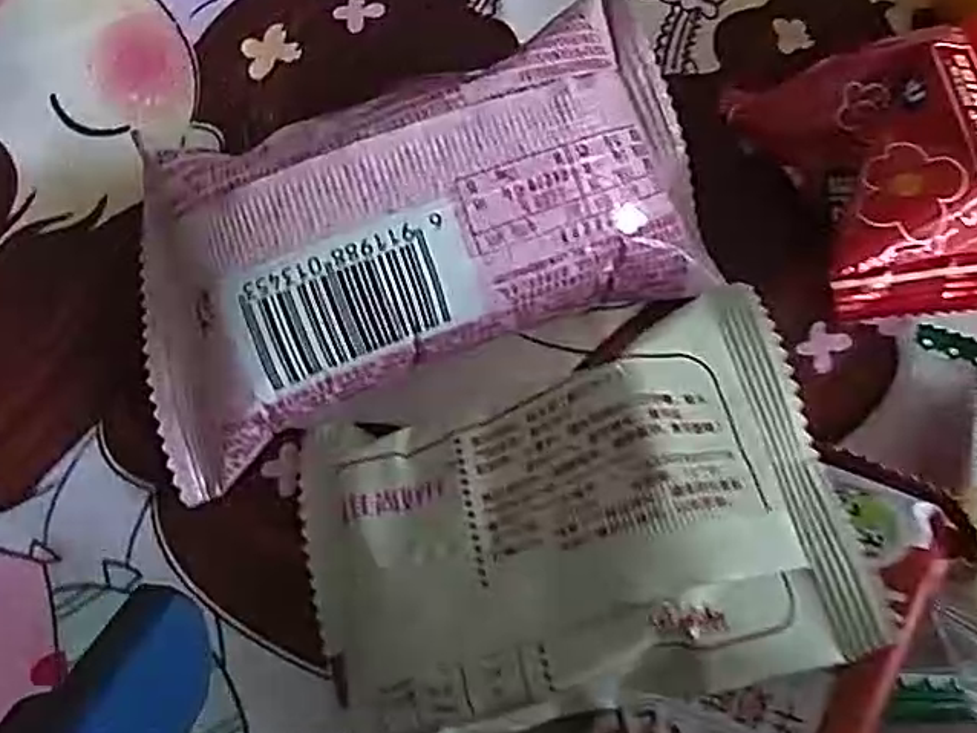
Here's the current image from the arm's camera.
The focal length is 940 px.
[request] Explaining to a person looking back at the camera: is the cream packet located at [643, 524] on their left or right relative to the pink packet located at [447, 213]?
[reply] left
[request] Viewed in portrait after an anticlockwise quarter-turn, does the cream packet located at [643, 524] lie toward the bottom or top?
[reply] top
